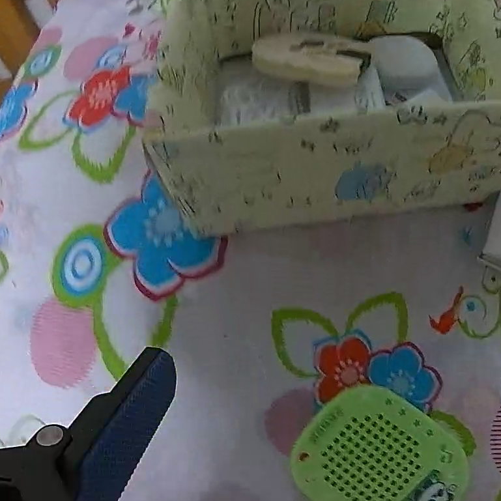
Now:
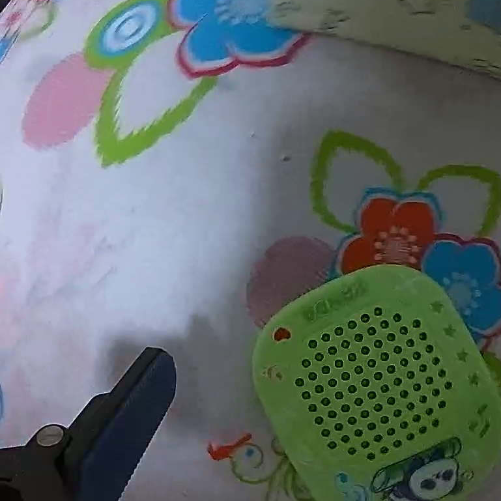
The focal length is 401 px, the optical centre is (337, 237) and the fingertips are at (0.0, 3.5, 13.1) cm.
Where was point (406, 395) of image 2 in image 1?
[392, 459]
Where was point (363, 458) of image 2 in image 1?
out of view
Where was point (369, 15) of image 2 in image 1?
[268, 218]
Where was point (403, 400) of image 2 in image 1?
[392, 462]
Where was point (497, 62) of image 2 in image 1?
[370, 209]
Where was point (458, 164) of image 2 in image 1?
[368, 299]
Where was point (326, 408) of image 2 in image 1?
[349, 485]
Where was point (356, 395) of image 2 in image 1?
[363, 471]
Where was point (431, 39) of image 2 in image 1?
[318, 215]
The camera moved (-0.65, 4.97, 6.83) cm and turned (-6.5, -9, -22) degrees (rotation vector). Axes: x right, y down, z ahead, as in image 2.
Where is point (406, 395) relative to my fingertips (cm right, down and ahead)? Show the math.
In image 1: (392, 459)
Lens distortion: too large to triangulate
Depth by eye ≈ 12.4 cm
Right of the camera ≈ 2.3 cm
Down from the camera ≈ 5.2 cm
Offset = (right, down, depth) − fingertips = (2.3, 5.2, 12.4) − (0.0, 3.5, 13.1) = (2.3, 1.7, -0.7) cm
Between the fingers? maybe
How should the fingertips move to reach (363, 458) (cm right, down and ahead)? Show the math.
In image 1: out of view, so can't triangulate
Depth by eye ≈ 11.7 cm
Right of the camera ≈ 0.9 cm
Down from the camera ≈ 7.2 cm
Offset = (right, down, depth) − fingertips = (0.9, 7.2, 11.7) − (0.0, 3.5, 13.1) = (0.9, 3.7, -1.4) cm
Between the fingers? no
